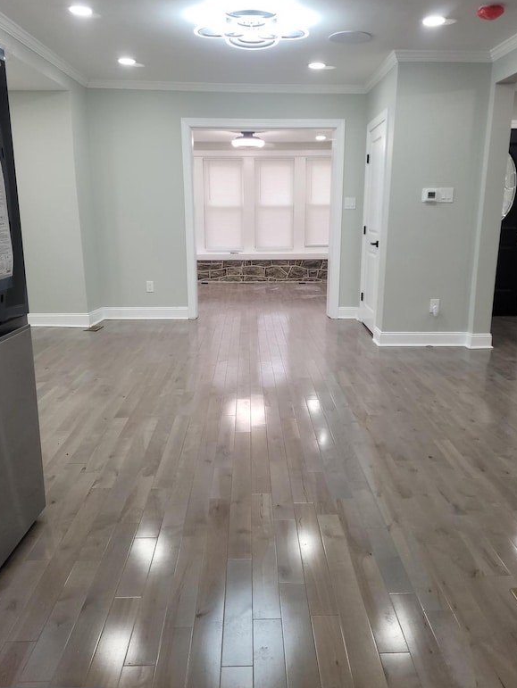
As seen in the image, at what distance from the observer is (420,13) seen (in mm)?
3609

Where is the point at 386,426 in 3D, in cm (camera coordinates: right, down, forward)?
(79, 51, 321)

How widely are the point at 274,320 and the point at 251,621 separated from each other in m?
4.92

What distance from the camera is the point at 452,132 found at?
474 centimetres

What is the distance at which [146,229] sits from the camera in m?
6.05

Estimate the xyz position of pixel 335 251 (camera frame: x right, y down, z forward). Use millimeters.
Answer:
(924, -1115, 6219)

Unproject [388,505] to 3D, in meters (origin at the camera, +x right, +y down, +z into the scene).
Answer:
(0.59, 0.73, 2.33)

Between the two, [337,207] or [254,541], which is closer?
[254,541]

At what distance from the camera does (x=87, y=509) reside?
232 cm

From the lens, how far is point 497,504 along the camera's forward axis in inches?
92.0

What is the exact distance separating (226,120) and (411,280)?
8.98ft

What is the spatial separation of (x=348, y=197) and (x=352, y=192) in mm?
75

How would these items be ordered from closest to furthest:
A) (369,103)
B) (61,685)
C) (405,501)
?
(61,685) < (405,501) < (369,103)

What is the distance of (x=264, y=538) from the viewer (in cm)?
210

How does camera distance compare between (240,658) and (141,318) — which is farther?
(141,318)

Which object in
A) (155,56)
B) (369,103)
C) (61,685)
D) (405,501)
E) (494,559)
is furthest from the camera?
(369,103)

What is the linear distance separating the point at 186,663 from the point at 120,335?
14.2 feet

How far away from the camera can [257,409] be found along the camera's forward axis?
3.47m

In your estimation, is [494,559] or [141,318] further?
[141,318]

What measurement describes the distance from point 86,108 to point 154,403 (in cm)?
387

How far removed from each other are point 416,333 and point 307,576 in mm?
3716

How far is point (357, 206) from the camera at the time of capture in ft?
20.0

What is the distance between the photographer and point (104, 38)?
423 centimetres
